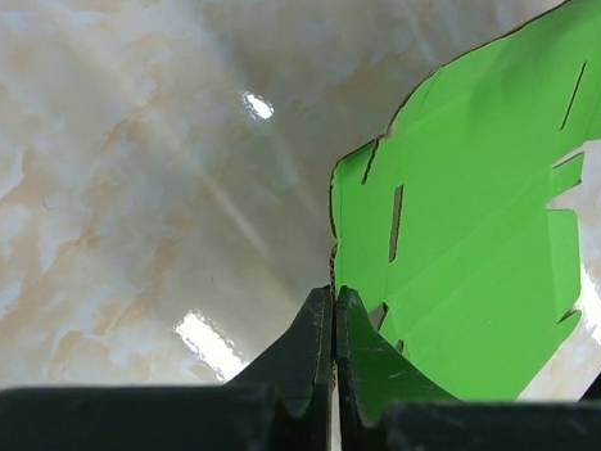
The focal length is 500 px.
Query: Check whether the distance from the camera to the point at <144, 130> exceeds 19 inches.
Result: no
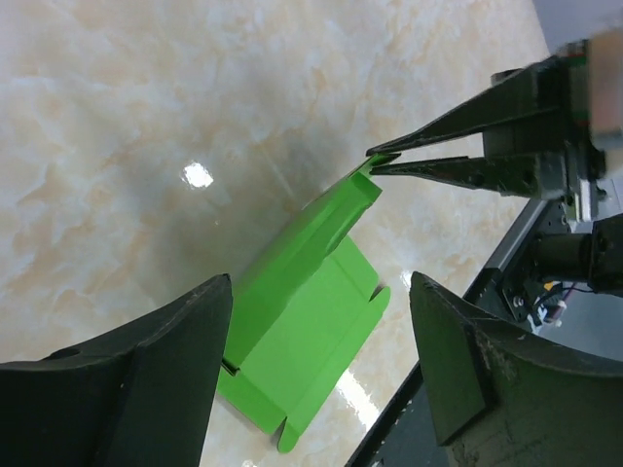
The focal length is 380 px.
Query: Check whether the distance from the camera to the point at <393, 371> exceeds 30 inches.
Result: no
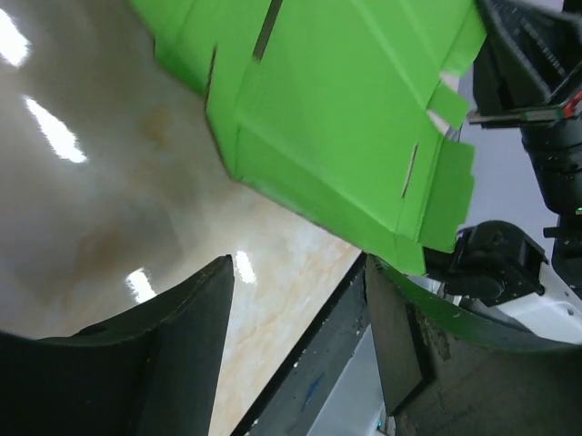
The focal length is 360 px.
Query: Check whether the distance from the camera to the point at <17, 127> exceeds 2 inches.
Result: yes
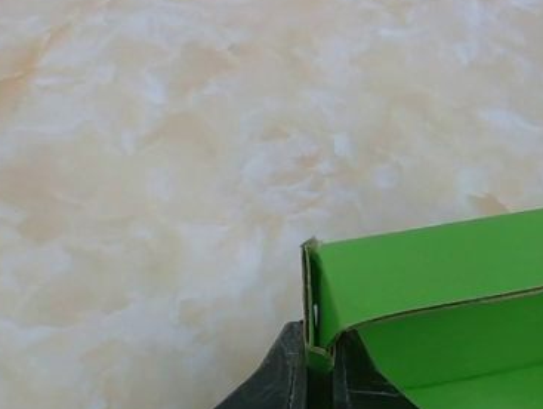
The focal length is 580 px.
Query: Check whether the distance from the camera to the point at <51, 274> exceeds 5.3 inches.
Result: yes
